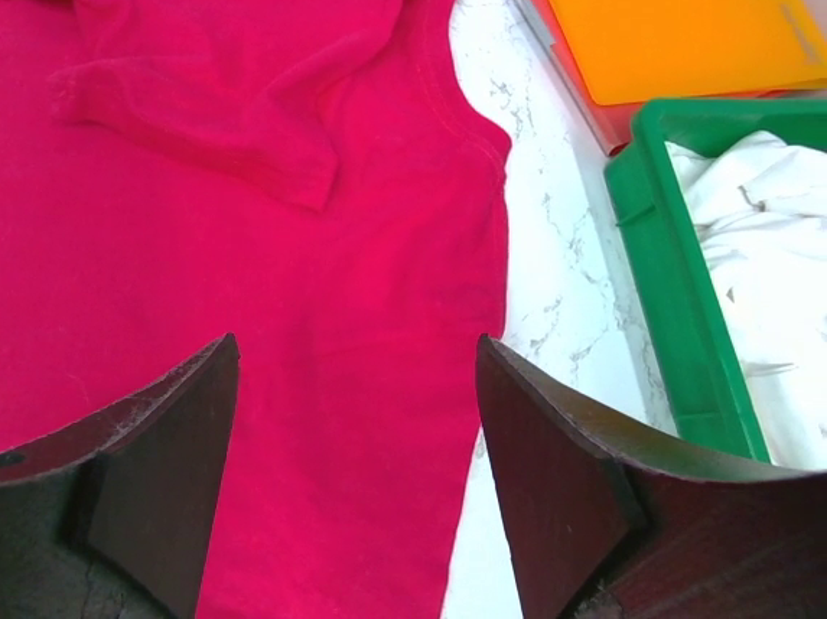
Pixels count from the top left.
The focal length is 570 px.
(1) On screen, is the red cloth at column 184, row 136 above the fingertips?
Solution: Yes
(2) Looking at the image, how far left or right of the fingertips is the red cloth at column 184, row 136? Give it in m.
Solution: Left by 0.094 m
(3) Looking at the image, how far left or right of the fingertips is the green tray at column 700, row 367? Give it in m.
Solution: Right by 0.192 m
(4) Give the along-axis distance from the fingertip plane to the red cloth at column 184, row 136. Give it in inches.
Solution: 6.9 in
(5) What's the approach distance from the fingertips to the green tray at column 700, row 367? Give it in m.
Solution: 0.081 m
